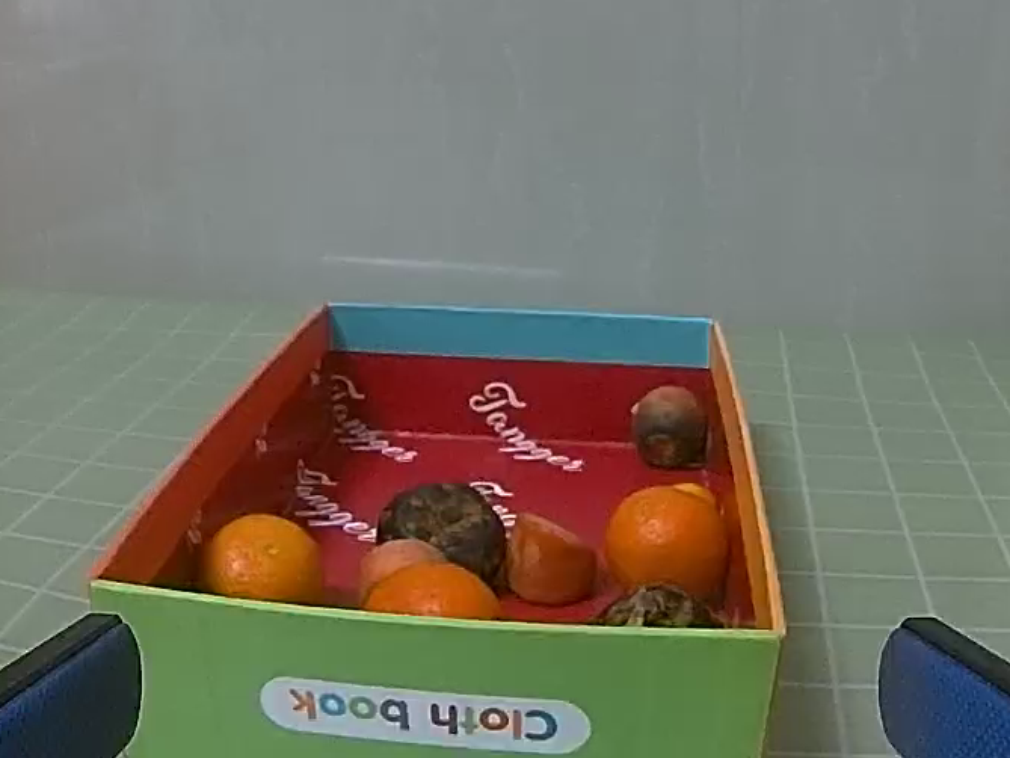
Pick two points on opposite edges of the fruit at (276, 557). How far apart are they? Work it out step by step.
Physical span: about 3.6 cm
Edges: (203, 551), (321, 562)
Span in the image = sqrt((321 - 203)^2 + (562 - 551)^2) = 119 px
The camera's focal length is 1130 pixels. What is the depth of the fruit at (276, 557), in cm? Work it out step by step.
Distance from the camera = focal length * physical span / span in the image = 1130 * 3.6 / 119 = 34.2 cm
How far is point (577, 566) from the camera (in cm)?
36.3
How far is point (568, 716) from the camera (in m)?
0.255
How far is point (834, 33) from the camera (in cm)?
61.7
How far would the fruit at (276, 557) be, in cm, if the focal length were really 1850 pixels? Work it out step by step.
Distance from the camera = focal length * physical span / span in the image = 1850 * 3.6 / 119 = 56.0 cm
